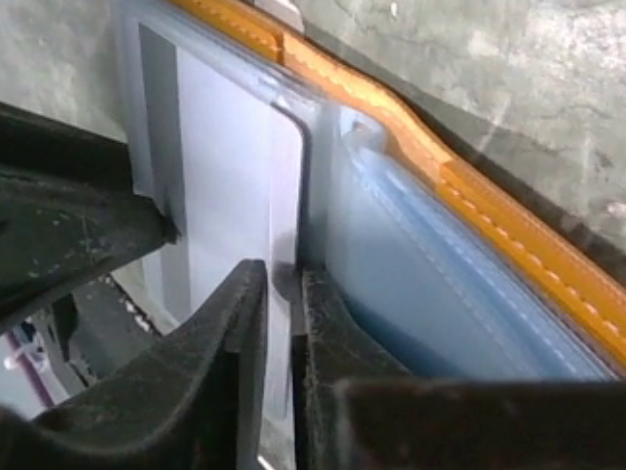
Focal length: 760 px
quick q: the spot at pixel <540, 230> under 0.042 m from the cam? no
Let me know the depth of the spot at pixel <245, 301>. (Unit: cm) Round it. around 12 cm
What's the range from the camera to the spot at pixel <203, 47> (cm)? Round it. around 14 cm
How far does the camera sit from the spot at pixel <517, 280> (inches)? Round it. around 4 in
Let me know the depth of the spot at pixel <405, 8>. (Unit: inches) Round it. around 4 in
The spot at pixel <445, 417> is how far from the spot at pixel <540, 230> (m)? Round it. around 0.07 m
